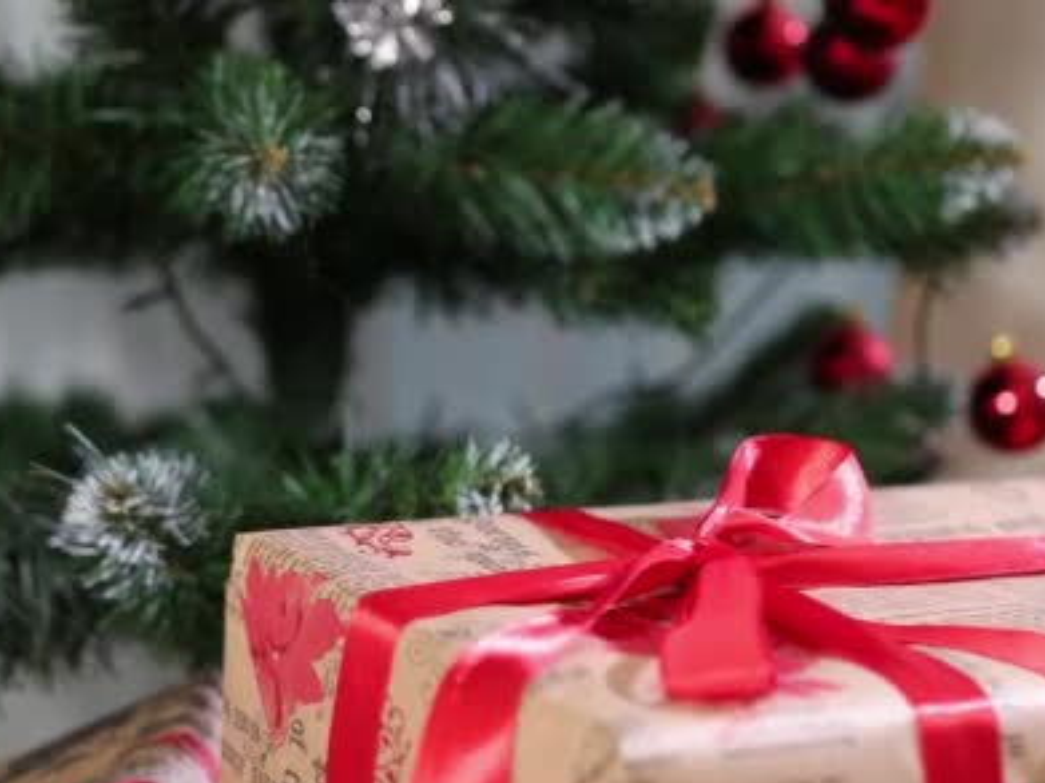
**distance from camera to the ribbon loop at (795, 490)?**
94.9 cm.

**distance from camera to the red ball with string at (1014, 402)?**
127.0 cm.

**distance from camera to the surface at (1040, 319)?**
148.6 cm.

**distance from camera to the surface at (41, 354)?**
148.5 cm.

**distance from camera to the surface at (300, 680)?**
89.7 cm.

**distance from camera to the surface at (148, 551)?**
99.3 cm.

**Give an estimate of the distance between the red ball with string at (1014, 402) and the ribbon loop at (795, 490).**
35.3 cm.

